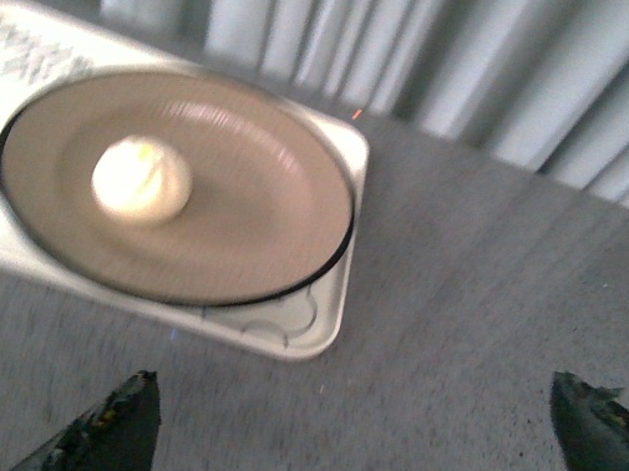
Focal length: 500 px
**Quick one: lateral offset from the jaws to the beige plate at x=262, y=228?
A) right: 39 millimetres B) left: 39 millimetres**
B) left: 39 millimetres

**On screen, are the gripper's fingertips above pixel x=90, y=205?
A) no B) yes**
A) no

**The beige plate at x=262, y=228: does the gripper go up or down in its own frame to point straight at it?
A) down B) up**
A) down

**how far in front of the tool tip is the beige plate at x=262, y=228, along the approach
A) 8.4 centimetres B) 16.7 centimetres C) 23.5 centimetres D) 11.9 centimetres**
C) 23.5 centimetres

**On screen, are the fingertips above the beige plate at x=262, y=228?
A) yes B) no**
B) no

